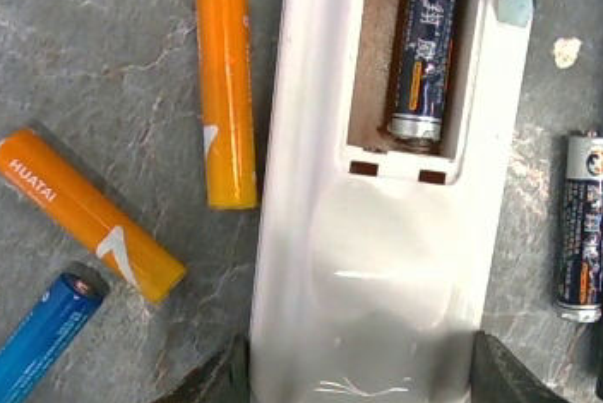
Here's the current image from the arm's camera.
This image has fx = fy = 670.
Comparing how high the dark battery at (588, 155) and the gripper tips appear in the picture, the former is higher.
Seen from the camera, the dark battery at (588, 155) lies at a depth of 15 cm.
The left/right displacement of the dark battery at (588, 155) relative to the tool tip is 5 cm right.
